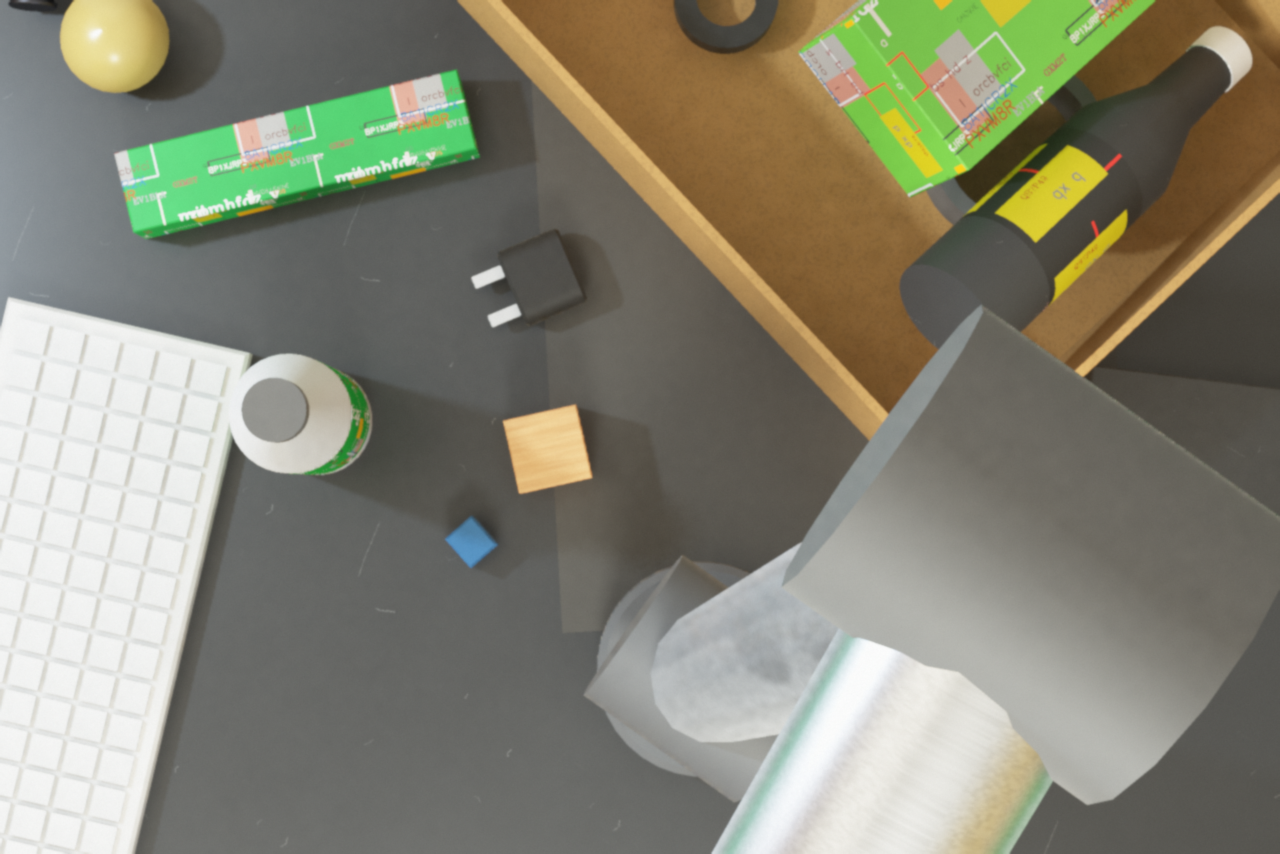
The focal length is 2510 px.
[request] depth of the box @ 297,155
Measure in metres. A rough figure will do.
[reply] 1.3m.
[request] depth of the cube @ 547,449
Measure in metres. A rough figure will do.
[reply] 1.3m.
[request] depth of the block @ 471,541
Measure in metres. A rough figure will do.
[reply] 1.3m.
[request] depth of the plug @ 536,279
Measure in metres. A rough figure will do.
[reply] 1.3m.
